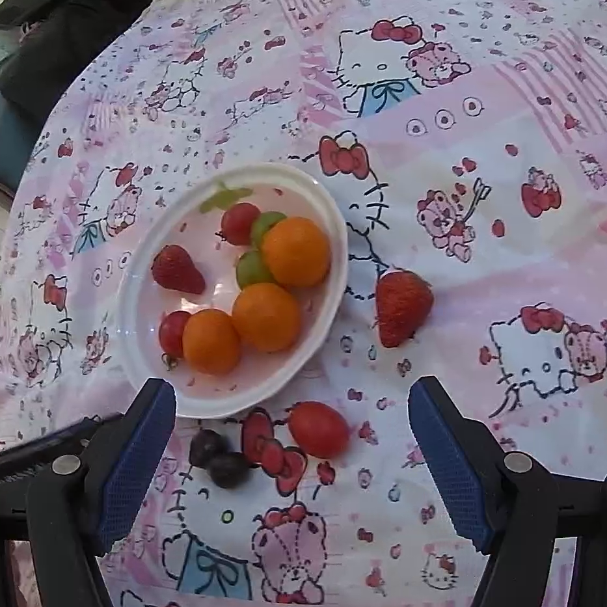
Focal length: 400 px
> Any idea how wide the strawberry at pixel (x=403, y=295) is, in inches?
approx. 1.2 in
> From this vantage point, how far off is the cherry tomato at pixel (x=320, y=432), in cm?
approx. 19.8 cm
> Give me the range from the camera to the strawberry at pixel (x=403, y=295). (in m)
approx. 0.201 m
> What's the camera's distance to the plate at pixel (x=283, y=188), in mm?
approx. 298 mm
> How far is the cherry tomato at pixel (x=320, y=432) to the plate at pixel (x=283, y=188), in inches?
approx. 7.1 in
